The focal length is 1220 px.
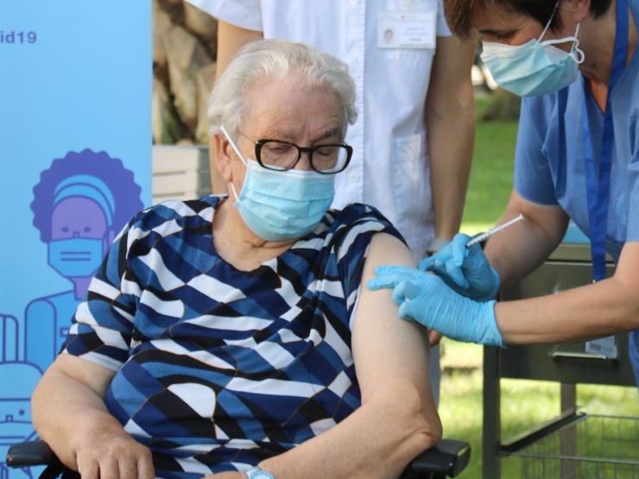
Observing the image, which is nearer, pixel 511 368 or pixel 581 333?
pixel 581 333

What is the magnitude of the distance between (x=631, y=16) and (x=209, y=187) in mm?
1963

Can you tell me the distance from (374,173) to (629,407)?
2.35 metres

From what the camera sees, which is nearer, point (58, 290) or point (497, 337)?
point (497, 337)

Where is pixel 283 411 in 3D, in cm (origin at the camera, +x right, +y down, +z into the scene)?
(-7, 33, 234)

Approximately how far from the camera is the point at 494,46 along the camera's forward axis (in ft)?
7.26

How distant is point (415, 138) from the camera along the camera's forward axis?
9.87 ft

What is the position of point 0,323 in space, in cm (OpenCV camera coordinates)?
(-82, 21, 318)

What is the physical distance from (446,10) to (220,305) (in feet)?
2.40

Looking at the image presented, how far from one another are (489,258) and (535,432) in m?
1.04

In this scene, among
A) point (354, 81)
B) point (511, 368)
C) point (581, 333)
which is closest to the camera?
point (581, 333)

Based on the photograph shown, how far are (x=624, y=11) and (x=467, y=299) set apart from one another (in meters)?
0.60

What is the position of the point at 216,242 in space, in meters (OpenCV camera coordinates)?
(-0.21, 0.01, 2.54)

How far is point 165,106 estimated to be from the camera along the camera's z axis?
14.9 feet

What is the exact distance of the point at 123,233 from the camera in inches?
99.8

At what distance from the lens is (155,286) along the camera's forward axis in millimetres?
2470

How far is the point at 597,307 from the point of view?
6.90 feet

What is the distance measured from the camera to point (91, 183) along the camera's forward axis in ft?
10.3

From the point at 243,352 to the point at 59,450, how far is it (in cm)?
39

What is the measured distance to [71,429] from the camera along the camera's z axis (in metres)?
2.33

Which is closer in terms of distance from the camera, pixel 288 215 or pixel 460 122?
pixel 288 215

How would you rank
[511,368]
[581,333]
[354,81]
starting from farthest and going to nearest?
[511,368] → [354,81] → [581,333]

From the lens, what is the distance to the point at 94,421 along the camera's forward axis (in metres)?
2.34
